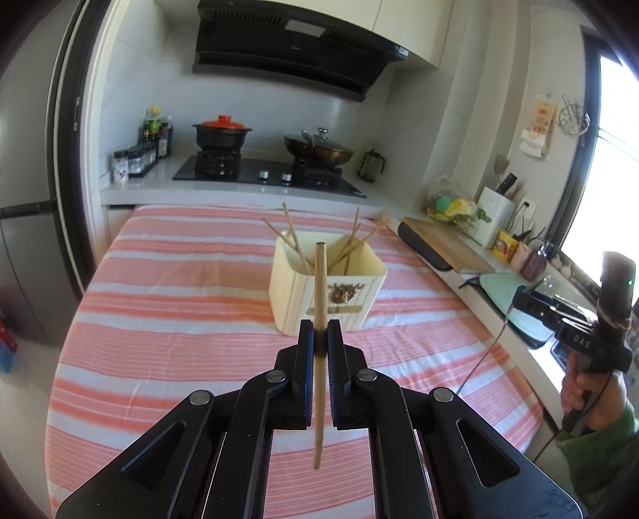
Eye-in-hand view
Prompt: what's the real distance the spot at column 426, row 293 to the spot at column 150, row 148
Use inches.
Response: 43.0 in

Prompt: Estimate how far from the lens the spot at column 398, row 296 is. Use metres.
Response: 0.544 m

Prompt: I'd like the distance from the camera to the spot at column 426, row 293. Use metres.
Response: 0.585 m

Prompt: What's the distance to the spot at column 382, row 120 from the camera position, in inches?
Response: 48.4 in

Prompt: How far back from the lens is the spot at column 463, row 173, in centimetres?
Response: 96.2 cm

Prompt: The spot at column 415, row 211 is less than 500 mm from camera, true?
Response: no

